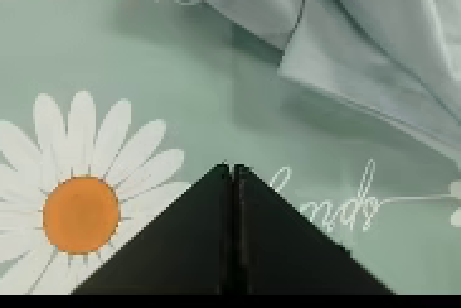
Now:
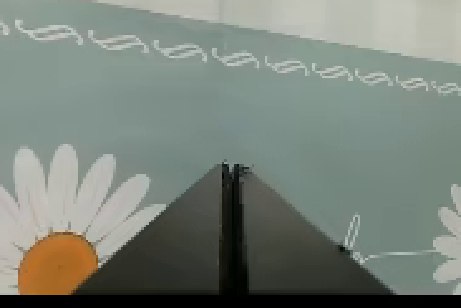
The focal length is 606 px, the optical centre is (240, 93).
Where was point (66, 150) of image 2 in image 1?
[84, 96]
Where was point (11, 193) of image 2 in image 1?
[31, 137]
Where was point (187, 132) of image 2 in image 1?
[201, 78]
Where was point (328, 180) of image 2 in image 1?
[342, 125]
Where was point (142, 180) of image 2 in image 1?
[159, 124]
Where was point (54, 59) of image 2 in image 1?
[67, 7]
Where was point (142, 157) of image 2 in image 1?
[157, 103]
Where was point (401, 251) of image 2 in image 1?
[418, 195]
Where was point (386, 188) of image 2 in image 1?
[400, 133]
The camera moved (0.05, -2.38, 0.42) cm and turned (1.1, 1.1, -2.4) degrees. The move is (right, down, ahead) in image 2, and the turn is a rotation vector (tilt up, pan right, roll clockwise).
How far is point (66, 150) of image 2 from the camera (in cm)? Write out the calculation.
In image 1: (84, 96)
Lens distortion: small
With the camera's turn undone = (84, 96) rotated by (-1.1, -1.1, 2.4) degrees = (71, 101)
Shift in y = 101 − 150 = -49 px
Pixels from centre = 101 − 93 = 8 px
Depth = (focal length × move down − pixels from centre × move ahead) ÷ shift = (606 × (-2.38) − 8 × 0.42) ÷ (-49) = (-1442.28 − 3.36) ÷ (-49) = -1445.64 ÷ (-49) = 29.5 cm
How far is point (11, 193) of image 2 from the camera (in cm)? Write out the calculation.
In image 1: (31, 137)
Lens distortion: small
With the camera's turn undone = (31, 137) rotated by (-1.1, -1.1, 2.4) degrees = (16, 140)
Shift in y = 140 − 193 = -53 px
Pixels from centre = 140 − 93 = 47 px
Depth = (focal length × move down − pixels from centre × move ahead) ÷ shift = (606 × (-2.38) − 47 × 0.42) ÷ (-53) = (-1442.28 − 19.74) ÷ (-53) = -1462.02 ÷ (-53) = 27.6 cm
